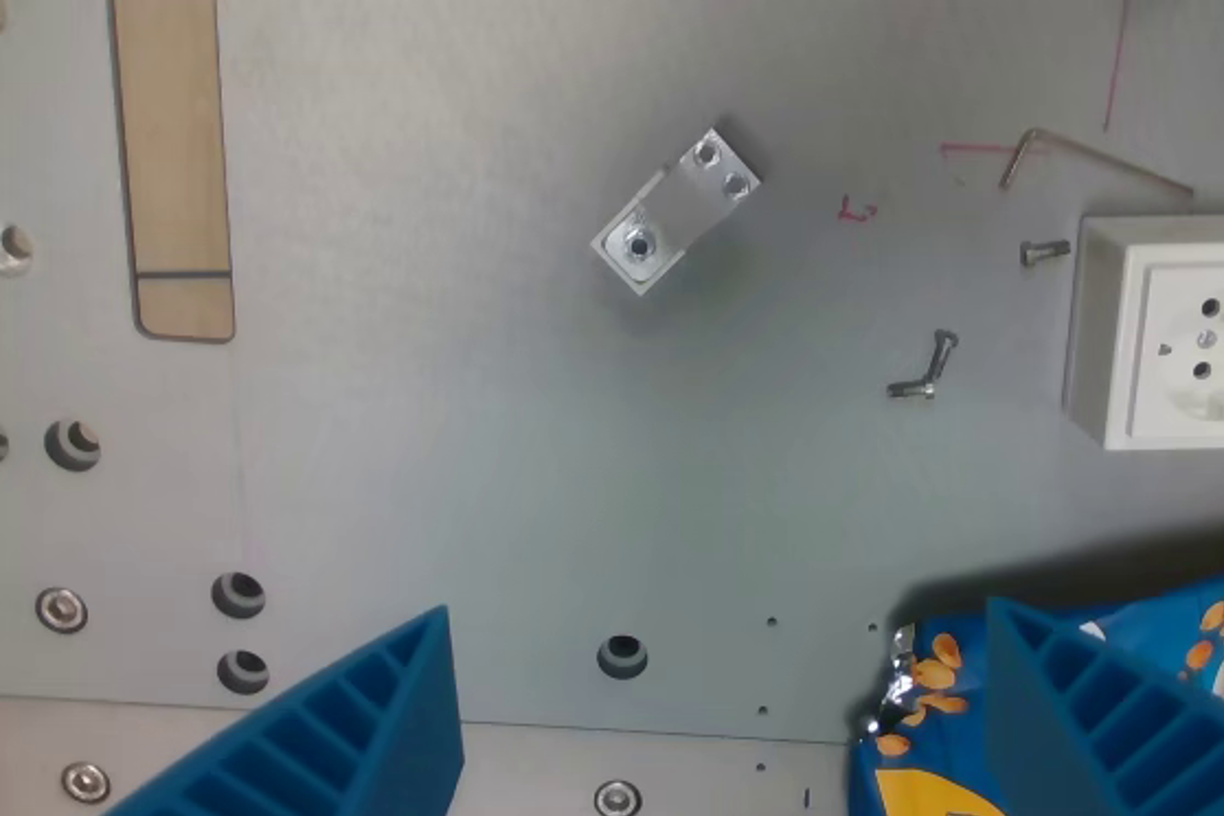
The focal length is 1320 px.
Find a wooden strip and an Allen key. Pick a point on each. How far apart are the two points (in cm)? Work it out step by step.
Wooden strip: at (172, 165), depth: about 33.0 cm
Allen key: at (1124, 165), depth: about 33.5 cm
Difference in the image plane: about 23.6 cm
Depth difference = 33.5 - 33.0 = 0.5 cm
Total distance = sqrt(difference in the image plane^2 + depth difference^2) = sqrt(23.6^2 + 0.5^2) = 23.6 cm
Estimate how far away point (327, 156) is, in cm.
33.0
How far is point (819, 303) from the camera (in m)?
0.348
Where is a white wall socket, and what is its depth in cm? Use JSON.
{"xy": [1203, 330], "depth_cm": 33.1}
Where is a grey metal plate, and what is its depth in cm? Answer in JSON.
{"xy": [549, 481], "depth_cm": 36.7}
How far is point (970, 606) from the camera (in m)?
0.386
